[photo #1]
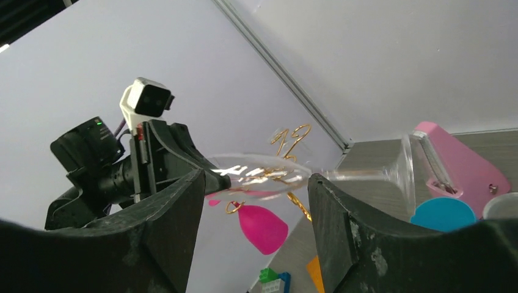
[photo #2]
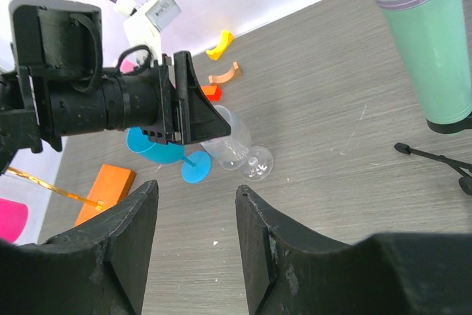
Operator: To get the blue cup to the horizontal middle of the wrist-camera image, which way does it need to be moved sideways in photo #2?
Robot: right
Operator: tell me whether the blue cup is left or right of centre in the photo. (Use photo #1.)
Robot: right
